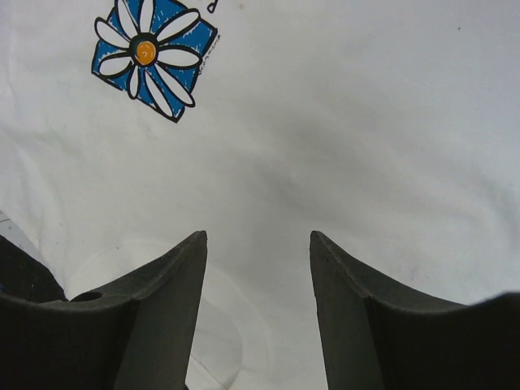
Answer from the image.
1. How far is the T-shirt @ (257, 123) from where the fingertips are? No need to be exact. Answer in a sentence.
The T-shirt sits 0.09 meters from the gripper's fingertips.
